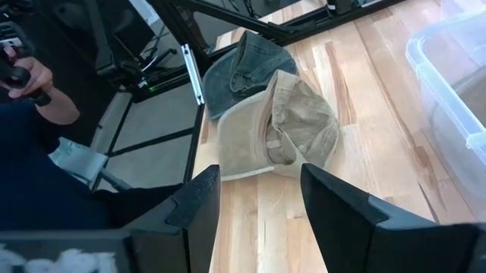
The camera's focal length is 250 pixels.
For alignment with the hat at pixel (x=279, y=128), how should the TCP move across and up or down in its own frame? 5.3 cm to the right, 8.3 cm down
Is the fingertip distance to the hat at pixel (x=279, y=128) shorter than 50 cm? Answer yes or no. Yes
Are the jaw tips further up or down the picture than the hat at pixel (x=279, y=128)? Down
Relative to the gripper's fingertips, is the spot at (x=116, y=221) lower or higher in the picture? Lower
